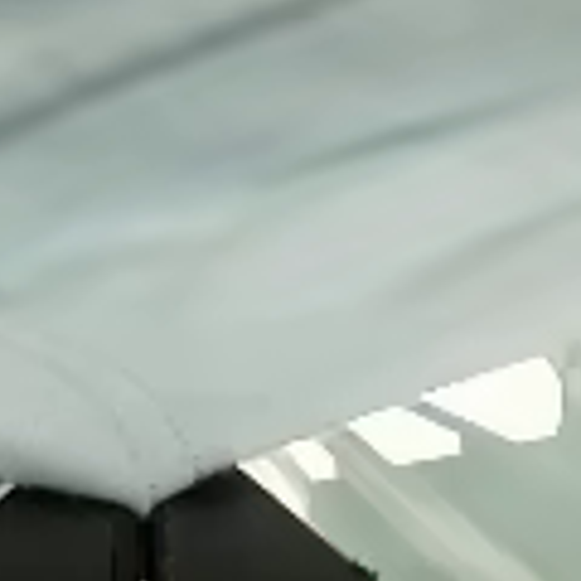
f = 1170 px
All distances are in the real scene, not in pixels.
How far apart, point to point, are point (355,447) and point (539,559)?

around 0.098 metres

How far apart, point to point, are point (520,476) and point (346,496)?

around 0.067 metres

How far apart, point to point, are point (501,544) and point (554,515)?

around 0.022 metres

